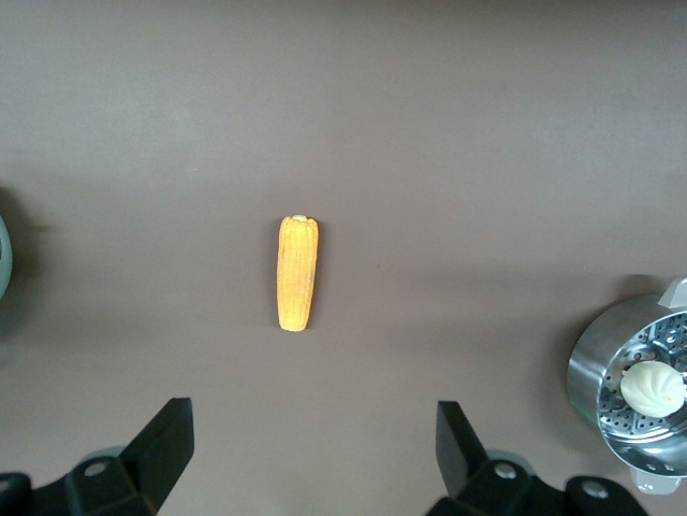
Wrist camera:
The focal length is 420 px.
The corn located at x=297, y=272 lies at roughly 53.5 cm from the camera.
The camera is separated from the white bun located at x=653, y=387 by 58.2 cm.
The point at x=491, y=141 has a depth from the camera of 55.4 cm.
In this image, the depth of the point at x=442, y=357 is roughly 60.9 cm.
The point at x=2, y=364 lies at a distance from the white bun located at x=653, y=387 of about 93.6 cm.
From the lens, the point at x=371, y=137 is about 55.1 cm away.
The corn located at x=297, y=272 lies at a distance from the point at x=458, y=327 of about 24.8 cm.
